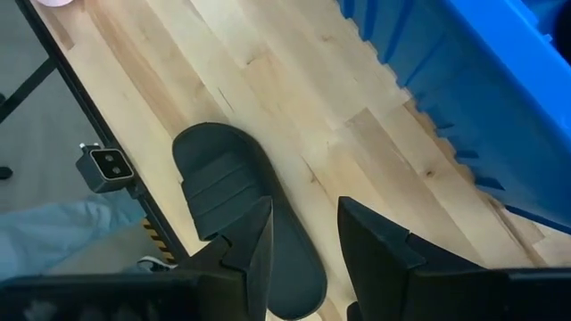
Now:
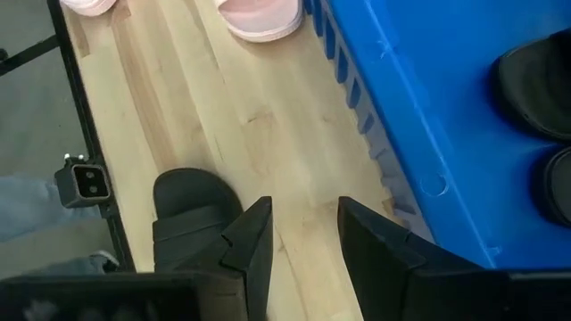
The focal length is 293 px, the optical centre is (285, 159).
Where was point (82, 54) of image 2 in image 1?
[67, 47]
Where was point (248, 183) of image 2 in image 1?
[262, 123]
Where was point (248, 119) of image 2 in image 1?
[246, 62]
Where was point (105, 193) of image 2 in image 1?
[129, 173]
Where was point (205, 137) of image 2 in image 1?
[209, 92]
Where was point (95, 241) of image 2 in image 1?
[139, 248]
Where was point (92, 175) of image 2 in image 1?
[111, 158]
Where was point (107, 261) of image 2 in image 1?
[153, 265]
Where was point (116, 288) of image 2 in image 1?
on the gripper
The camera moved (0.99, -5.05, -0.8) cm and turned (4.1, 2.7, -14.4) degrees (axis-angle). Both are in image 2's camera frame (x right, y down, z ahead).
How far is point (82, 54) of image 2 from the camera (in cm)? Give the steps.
In image 1: (67, 47)
Lens distortion: small
With the camera's turn undone = (67, 47) rotated by (-4.1, -2.7, 14.4) degrees = (85, 15)
Shift in y = 15 - 54 = -39 px
Pixels from centre = 15 - 159 = -144 px
Depth = (focal length · move down - pixels from centre · move ahead) / shift = (293 · (-5.05) - (-144) · (-0.8)) / (-39) = (-1479.65 - 115.2) / (-39) = -1594.85 / (-39) = 40.9 cm
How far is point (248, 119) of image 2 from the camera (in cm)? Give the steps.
In image 1: (246, 62)
Lens distortion: small
With the camera's turn undone = (246, 62) rotated by (-4.1, -2.7, 14.4) degrees = (255, 76)
Shift in y = 76 - 119 = -43 px
Pixels from centre = 76 - 159 = -83 px
Depth = (focal length · move down - pixels from centre · move ahead) / shift = (293 · (-5.05) - (-83) · (-0.8)) / (-43) = (-1479.65 - 66.4) / (-43) = -1546.05 / (-43) = 36.0 cm
